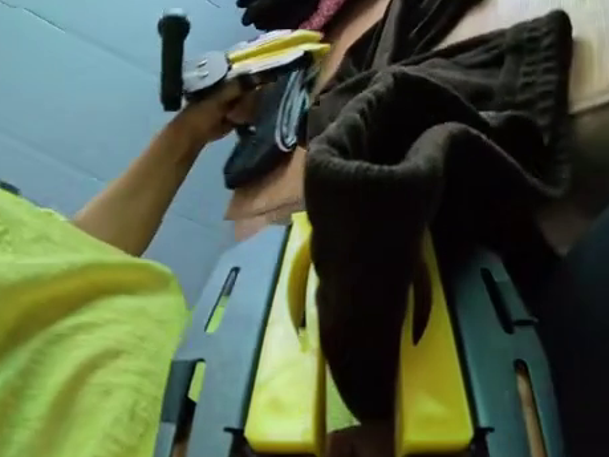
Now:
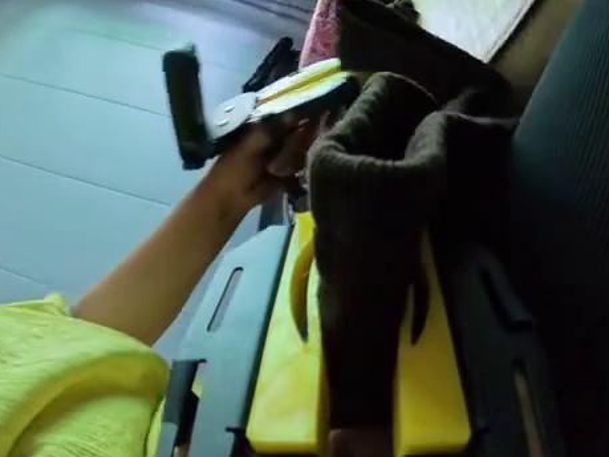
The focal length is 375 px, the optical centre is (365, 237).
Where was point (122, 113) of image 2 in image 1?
out of view
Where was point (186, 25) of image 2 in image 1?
out of view
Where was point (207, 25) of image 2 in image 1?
out of view
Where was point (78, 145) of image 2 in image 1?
out of view
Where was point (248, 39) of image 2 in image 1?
out of view
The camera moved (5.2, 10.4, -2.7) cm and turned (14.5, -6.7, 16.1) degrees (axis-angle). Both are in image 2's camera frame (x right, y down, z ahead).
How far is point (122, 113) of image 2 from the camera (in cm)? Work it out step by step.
Same point in image 1: out of view, so can't triangulate
Depth by eye ≈ 236.3 cm
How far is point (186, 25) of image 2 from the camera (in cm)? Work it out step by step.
Same point in image 1: out of view, so can't triangulate
Depth by eye ≈ 289.3 cm
